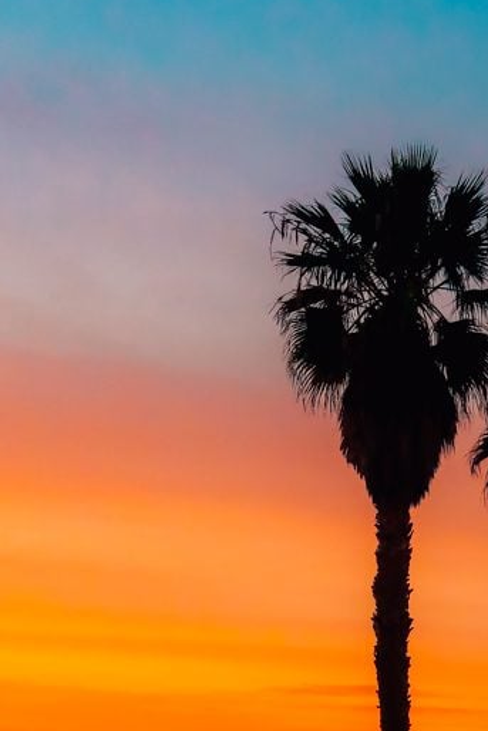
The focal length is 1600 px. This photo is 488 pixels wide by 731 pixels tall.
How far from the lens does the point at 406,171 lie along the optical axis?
33.5m

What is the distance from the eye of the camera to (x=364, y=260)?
1310 inches

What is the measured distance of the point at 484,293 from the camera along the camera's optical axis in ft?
110

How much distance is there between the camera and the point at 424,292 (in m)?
33.3

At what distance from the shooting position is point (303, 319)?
33.1m

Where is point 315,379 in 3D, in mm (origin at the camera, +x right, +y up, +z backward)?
(1456, -275, -32649)

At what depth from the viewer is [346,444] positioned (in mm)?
32281

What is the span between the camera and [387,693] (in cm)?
3049

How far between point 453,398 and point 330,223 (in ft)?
14.6

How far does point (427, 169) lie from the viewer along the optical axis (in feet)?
110

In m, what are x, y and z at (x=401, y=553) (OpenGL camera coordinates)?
(3.08, -3.67, -31.12)

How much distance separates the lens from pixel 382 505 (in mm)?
31662

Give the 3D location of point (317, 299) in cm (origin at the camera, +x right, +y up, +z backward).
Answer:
(155, 138, -3335)
